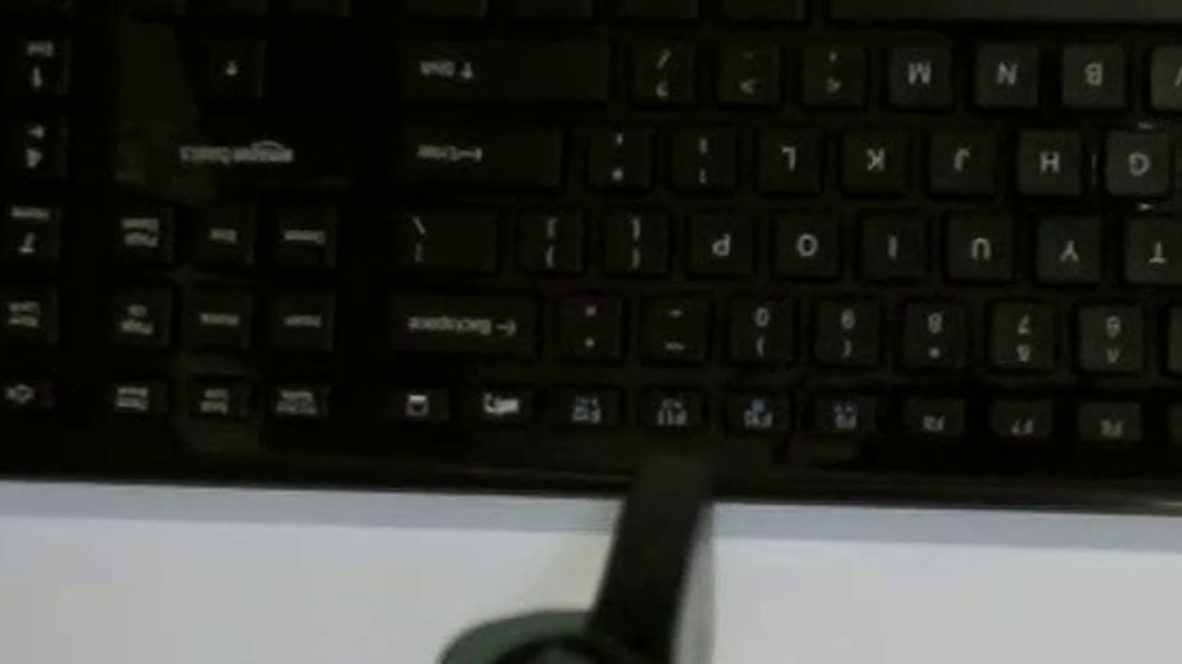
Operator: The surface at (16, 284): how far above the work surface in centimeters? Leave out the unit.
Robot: 1.9
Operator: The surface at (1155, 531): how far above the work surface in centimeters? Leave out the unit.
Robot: 0.0
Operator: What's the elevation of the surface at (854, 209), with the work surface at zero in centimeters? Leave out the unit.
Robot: 1.6
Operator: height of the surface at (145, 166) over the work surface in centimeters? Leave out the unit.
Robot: 1.7
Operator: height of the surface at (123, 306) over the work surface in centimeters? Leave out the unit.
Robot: 2.1
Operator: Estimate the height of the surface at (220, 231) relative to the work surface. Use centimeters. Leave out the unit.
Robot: 1.9
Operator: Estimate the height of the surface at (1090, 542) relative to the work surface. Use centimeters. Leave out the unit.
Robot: 0.0
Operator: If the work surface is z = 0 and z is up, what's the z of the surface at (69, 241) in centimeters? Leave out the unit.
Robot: 1.8
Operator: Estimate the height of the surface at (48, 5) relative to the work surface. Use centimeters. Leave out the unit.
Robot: 1.6
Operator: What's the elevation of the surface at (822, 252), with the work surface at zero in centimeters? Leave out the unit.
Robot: 2.0
